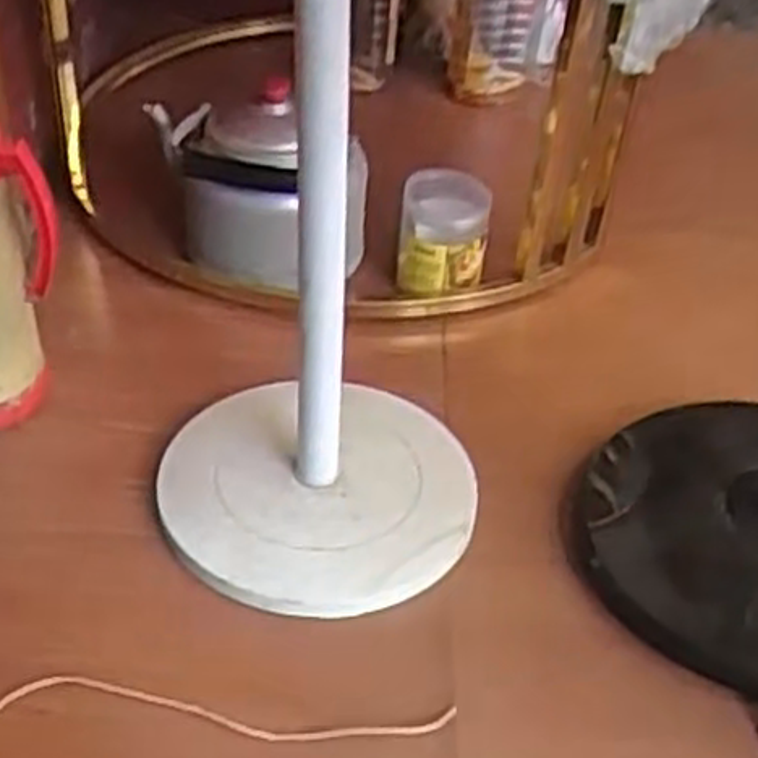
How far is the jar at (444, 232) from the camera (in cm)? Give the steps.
Edge pixels: (443, 168), (443, 296)
Actual size ≈ 15.0 cm
Apparent size = 296 - 168 = 128 px
Focal length ≈ 1160 px
Distance from the camera = focal length · actual size / apparent size = 1160 · 15.0 / 128 = 135.9 cm
